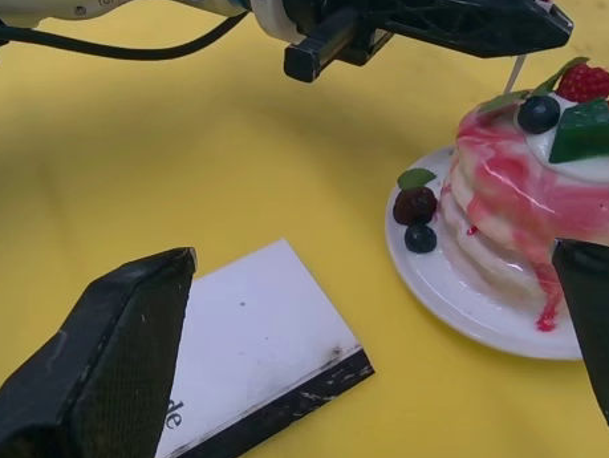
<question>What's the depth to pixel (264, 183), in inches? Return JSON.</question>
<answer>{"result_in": 10.5}</answer>
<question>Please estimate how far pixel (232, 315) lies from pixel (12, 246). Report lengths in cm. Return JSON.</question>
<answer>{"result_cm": 11.8}</answer>
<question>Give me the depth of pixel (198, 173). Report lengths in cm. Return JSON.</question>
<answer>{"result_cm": 27.4}</answer>
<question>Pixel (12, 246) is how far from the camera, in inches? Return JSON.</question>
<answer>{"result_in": 9.9}</answer>
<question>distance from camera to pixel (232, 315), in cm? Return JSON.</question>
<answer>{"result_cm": 21.5}</answer>
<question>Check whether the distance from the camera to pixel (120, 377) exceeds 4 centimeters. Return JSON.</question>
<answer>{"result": true}</answer>
